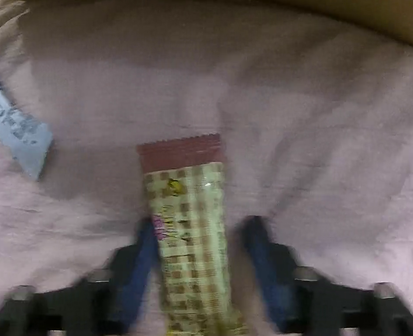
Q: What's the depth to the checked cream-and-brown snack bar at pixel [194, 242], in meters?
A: It's 0.095 meters away.
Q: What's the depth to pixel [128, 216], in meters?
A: It's 0.110 meters away.
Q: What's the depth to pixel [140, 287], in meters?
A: It's 0.081 meters away.
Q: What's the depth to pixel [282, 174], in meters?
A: It's 0.107 meters away.
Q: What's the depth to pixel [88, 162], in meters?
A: It's 0.113 meters away.
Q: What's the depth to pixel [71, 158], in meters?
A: It's 0.111 meters away.
